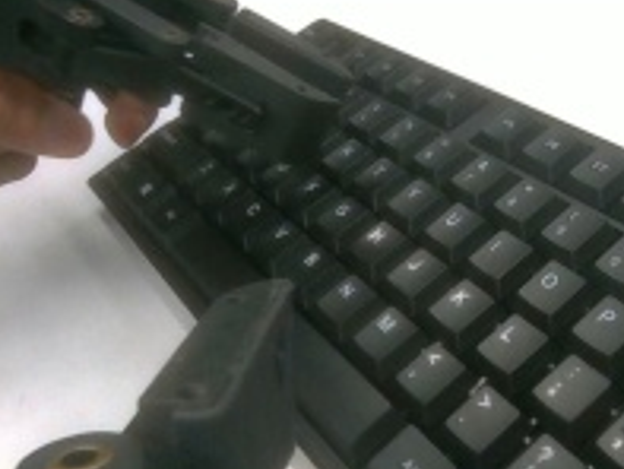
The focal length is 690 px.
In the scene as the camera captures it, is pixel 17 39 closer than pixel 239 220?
Yes

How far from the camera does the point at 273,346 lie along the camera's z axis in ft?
0.29

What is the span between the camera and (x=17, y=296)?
0.938 feet

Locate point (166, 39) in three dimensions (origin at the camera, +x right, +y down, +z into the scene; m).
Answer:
(-0.036, -0.049, 0.184)

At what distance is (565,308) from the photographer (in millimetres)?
165

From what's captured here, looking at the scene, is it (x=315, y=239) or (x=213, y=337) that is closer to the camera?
(x=213, y=337)

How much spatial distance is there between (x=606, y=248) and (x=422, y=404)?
6.6cm

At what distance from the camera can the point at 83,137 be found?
0.23 meters

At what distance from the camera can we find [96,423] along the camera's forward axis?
0.736 feet

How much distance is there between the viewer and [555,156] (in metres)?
0.20

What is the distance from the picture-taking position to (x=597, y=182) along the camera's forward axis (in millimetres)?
188

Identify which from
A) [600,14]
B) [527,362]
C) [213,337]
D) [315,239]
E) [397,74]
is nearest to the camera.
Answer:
[213,337]

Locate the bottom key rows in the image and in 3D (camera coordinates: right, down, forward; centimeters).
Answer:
(479,426), at (3.8, 4.4, 15.2)

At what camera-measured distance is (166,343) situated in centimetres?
23.8

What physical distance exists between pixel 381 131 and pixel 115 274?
0.12 meters

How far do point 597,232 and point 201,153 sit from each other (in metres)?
0.16

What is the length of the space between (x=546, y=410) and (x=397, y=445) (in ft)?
0.12

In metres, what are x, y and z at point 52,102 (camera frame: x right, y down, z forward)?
(-0.077, -0.039, 0.223)
